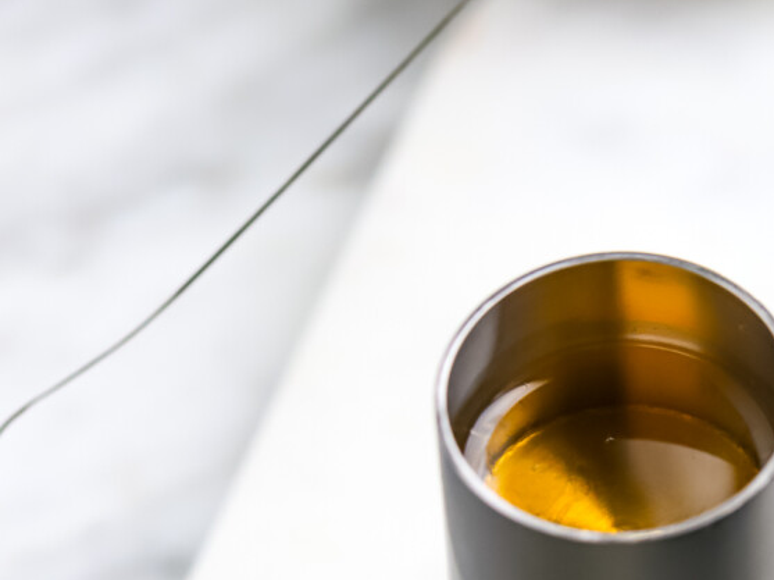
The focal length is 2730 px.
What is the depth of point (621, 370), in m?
0.322
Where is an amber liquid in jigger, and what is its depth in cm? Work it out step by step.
Position in the image: (623, 437)
Edges: (466, 448), (770, 429)
Apparent size = sqrt((770 - 466)^2 + (448 - 429)^2) = 305 px
Actual size ≈ 3.6 cm
Distance from the camera = focal length * actual size / apparent size = 2730 * 3.6 / 305 = 32.2 cm
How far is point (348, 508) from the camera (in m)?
0.396
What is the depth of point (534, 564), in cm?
29.3
